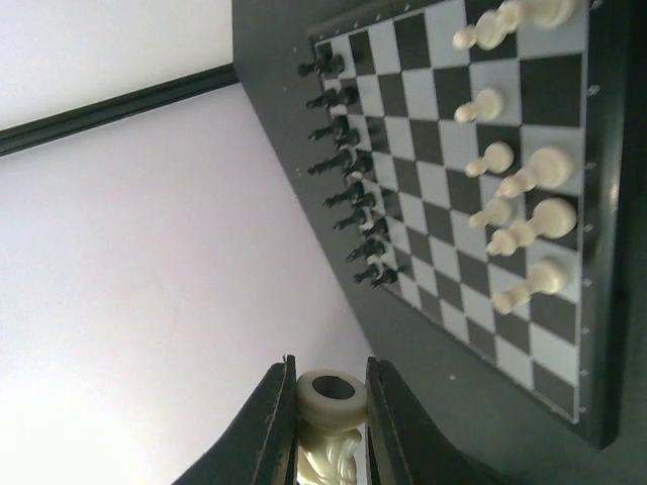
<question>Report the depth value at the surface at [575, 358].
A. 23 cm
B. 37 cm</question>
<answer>A. 23 cm</answer>
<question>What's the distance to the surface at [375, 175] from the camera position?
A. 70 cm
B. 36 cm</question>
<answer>B. 36 cm</answer>
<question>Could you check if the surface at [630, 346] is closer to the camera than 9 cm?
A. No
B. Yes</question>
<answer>A. No</answer>
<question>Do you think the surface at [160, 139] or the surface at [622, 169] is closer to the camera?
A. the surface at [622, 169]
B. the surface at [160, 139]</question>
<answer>A. the surface at [622, 169]</answer>
